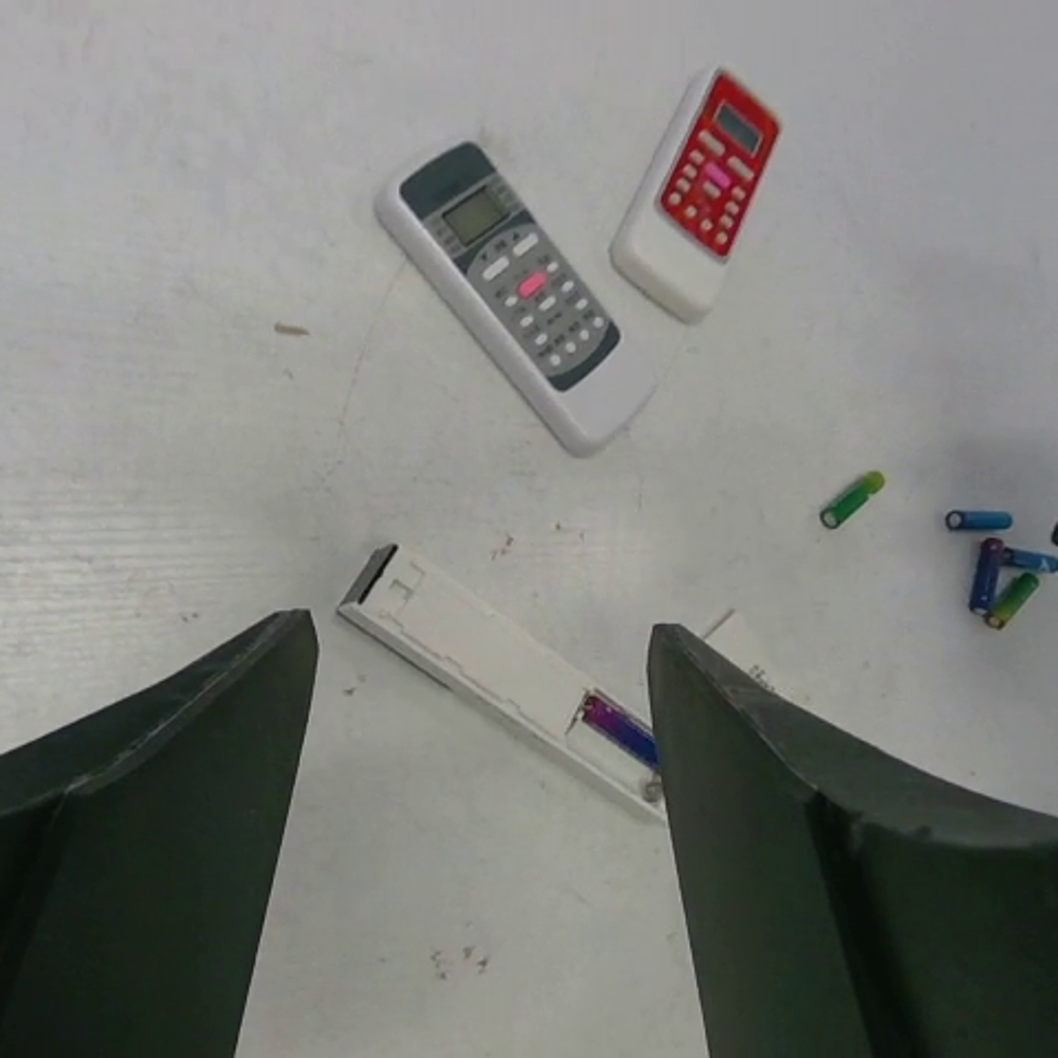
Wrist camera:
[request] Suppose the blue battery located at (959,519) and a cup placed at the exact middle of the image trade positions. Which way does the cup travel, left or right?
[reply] Right.
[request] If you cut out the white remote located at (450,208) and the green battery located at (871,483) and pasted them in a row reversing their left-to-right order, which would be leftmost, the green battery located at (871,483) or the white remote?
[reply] The green battery.
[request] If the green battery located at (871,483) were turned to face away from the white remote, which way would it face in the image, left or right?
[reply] Right.
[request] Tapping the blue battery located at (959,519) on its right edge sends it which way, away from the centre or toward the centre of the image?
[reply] Toward the centre.
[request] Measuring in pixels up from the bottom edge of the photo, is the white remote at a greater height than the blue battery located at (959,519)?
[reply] Yes.
